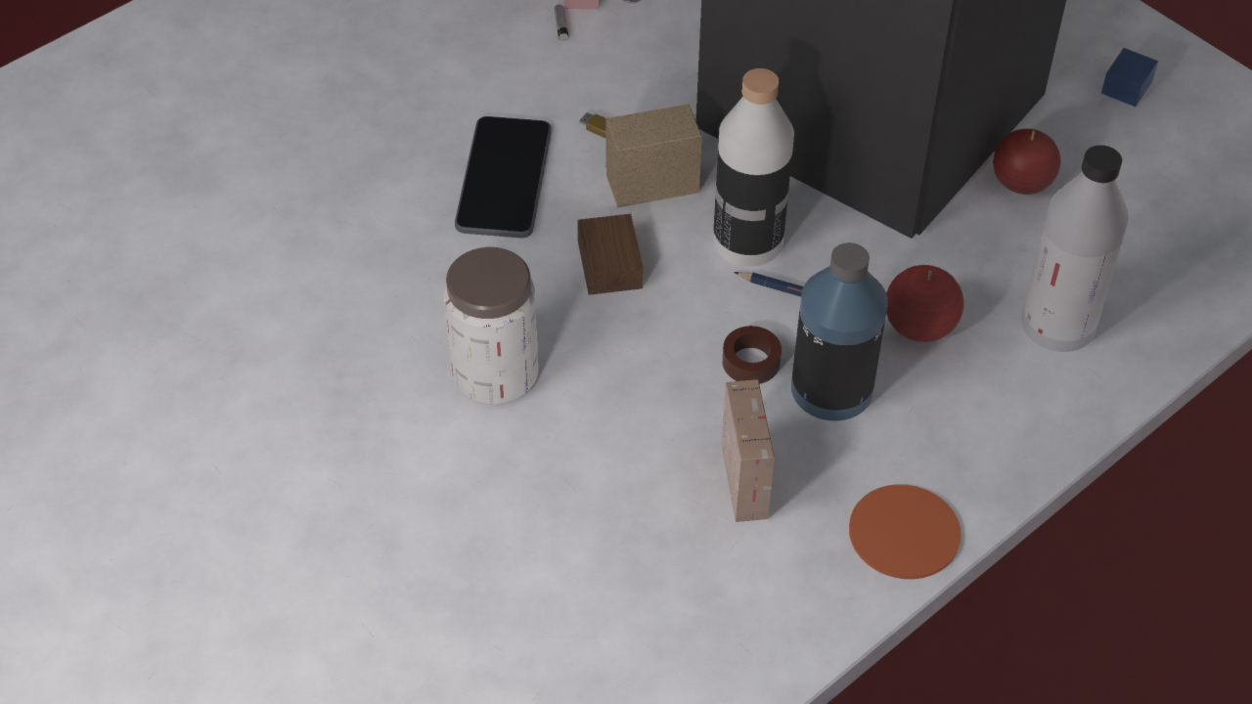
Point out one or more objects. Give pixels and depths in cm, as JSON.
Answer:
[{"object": "pencil", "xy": [772, 283], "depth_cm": 174.5}, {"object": "block", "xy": [609, 254], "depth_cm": 173.7}]

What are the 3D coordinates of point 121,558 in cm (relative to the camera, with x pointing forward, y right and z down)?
(156.6, -40.1, 16.5)

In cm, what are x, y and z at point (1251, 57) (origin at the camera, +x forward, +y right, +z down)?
(320.5, 101.8, -48.0)

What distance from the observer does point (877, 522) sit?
5.208ft

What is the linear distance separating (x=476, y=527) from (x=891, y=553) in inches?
13.11

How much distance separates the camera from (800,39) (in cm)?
171.3

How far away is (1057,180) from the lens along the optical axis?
6.036ft

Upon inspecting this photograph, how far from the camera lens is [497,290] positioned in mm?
1581

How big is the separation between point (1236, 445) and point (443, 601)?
1522 millimetres

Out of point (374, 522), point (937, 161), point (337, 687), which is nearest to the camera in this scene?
point (337, 687)

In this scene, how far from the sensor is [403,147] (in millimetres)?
1862

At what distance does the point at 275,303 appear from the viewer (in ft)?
5.700

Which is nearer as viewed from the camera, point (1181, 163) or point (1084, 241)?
point (1084, 241)

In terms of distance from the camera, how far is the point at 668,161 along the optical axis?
1783mm

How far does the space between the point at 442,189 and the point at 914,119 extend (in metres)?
0.442

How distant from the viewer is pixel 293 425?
5.418ft

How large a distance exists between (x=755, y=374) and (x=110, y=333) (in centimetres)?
56.2

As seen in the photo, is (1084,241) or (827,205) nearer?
(1084,241)
